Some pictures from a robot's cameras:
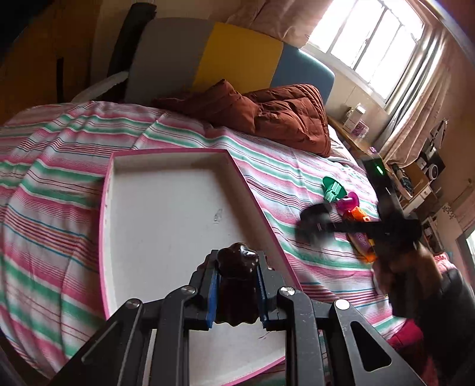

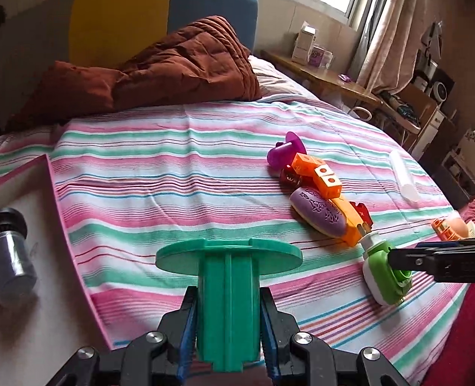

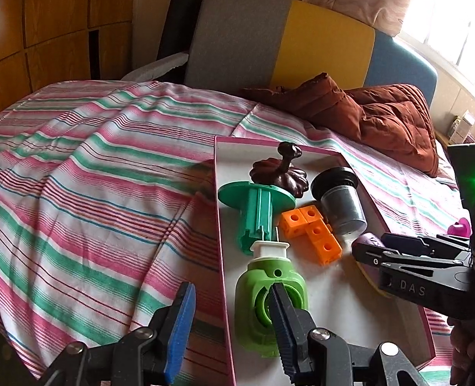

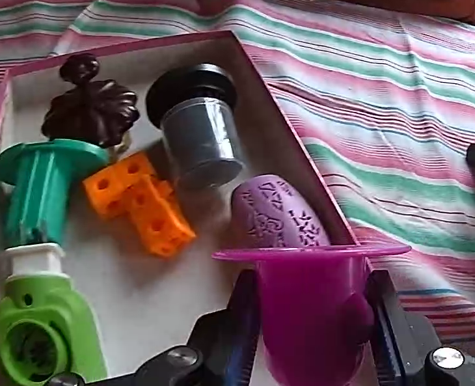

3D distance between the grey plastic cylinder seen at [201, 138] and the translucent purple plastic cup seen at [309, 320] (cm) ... 13.3
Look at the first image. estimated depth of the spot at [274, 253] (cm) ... 20.7
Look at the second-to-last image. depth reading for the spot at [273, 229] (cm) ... 21.9
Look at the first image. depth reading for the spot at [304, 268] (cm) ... 21.6
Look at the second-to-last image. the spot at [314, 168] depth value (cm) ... 32.7
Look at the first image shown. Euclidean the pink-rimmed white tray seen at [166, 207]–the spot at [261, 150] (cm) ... 26.2
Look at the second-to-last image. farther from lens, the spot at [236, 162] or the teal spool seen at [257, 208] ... spot at [236, 162]
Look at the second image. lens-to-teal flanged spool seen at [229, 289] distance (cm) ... 8.6
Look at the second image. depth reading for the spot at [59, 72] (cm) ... 25.2
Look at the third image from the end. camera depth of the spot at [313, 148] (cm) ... 38.9
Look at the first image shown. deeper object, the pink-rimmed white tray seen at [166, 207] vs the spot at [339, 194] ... spot at [339, 194]
